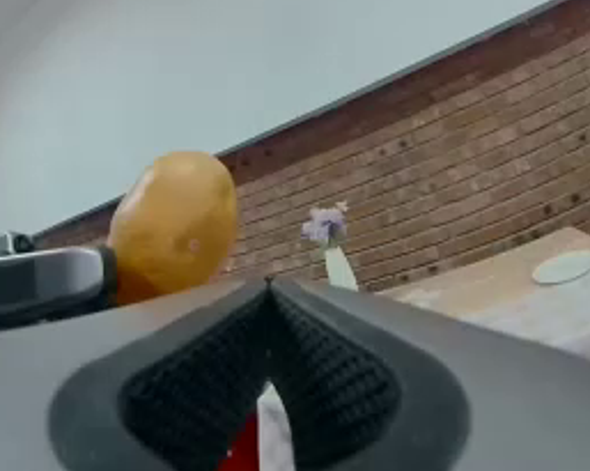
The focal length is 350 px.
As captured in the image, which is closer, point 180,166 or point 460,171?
point 180,166

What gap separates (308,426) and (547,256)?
1011 mm

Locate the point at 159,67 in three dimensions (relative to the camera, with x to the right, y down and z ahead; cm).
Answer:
(-66.1, -77.3, 144.9)

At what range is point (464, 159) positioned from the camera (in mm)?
1186

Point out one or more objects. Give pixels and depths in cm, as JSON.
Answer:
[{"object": "food", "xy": [173, 224], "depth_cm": 17.6}]

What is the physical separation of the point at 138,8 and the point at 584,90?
2.08 metres

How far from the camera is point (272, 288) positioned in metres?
0.11

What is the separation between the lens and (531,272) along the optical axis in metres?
0.83

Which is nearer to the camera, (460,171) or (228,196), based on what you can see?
(228,196)

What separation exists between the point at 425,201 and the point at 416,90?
414 millimetres

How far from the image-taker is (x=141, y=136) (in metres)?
1.56

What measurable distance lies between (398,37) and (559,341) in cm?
101.1

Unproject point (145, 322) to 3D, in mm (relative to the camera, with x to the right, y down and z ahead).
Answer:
(-36, 23, 85)

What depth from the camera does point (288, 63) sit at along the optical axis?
1.22 metres

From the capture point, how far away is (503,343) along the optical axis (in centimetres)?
7.9

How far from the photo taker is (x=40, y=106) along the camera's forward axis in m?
1.89

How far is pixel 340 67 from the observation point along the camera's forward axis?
3.760ft

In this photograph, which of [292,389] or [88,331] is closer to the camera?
[88,331]
